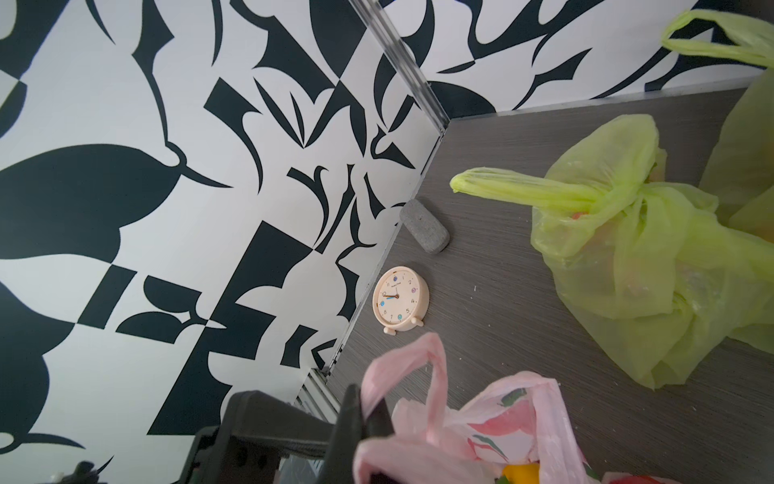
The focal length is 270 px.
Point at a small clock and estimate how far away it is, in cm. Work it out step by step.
Pixel: (401, 296)
Endpoints: (390, 269), (410, 328)
Apparent size = √((410 - 390)² + (328 - 269)²) = 62 px
True size ≈ 13.2 cm
Depth = focal length × true size / apparent size = 270 × 13.2 / 62 = 57.5 cm
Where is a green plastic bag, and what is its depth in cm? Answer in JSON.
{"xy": [662, 279], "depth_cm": 23.0}
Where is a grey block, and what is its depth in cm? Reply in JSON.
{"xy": [431, 234], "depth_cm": 58.0}
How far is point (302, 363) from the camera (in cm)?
67.7
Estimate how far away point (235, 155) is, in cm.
49.4
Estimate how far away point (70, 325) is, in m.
0.403
